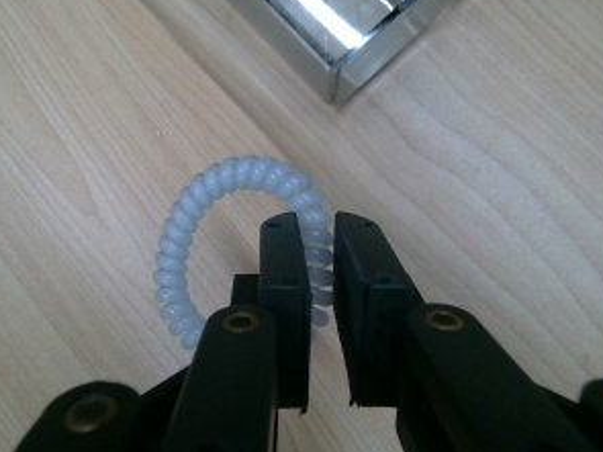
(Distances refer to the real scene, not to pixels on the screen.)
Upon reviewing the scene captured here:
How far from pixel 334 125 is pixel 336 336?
7.8 cm

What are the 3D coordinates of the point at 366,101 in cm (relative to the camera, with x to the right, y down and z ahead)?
(2.4, -4.7, 16.8)

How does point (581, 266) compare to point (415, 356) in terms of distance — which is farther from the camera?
point (581, 266)

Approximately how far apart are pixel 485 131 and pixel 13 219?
18.1cm

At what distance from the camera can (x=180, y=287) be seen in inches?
4.65

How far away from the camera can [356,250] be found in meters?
0.086

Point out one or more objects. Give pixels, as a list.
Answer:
- spiral hair tie (199, 228)

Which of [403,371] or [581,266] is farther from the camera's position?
[581,266]

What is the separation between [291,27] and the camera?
12.7 centimetres

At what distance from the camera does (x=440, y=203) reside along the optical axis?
0.165 meters

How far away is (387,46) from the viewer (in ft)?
0.468

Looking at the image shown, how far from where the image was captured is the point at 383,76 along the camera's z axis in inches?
6.61

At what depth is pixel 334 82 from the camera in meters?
0.134

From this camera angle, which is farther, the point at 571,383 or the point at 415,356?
the point at 571,383

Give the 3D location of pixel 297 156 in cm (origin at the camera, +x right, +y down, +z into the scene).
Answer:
(-0.2, -2.6, 16.6)

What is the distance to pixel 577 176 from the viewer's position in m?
0.166

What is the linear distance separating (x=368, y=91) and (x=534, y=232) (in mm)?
79

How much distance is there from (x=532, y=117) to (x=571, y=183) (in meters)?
0.028
